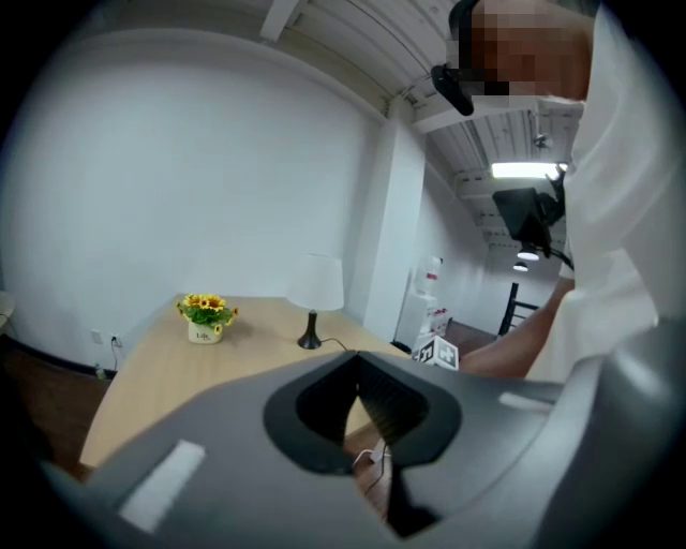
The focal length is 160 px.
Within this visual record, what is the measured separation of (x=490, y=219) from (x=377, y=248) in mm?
3912

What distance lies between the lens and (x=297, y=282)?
0.520 metres

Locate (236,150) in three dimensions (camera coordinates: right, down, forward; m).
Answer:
(-0.659, -0.724, 0.727)

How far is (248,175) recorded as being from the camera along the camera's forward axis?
0.808 meters

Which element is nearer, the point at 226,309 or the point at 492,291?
the point at 226,309

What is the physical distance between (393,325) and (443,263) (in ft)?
5.255

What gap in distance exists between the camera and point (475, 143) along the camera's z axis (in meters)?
1.363

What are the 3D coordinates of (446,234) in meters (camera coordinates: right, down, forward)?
(1.643, -0.597, 2.366)

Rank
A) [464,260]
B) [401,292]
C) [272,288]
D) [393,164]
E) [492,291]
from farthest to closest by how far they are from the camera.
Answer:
1. [492,291]
2. [464,260]
3. [401,292]
4. [393,164]
5. [272,288]

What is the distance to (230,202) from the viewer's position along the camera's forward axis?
0.790 meters

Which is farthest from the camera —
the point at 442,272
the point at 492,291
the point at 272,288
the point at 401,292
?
the point at 492,291

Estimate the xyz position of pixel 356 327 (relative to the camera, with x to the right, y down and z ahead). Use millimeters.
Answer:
(57, 307, 843)

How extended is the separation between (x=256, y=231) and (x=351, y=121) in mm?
1208

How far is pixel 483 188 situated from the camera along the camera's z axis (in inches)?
80.25

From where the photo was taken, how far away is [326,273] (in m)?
0.510

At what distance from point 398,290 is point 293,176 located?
1258mm

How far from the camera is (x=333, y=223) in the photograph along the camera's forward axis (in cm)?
121.2

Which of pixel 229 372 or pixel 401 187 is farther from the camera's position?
pixel 401 187

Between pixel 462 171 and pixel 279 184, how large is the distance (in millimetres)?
2793

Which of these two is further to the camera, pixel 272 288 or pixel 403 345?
pixel 403 345

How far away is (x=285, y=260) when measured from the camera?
3.457 feet

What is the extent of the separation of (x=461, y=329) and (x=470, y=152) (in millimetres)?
3366

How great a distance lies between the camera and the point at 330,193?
1144 millimetres
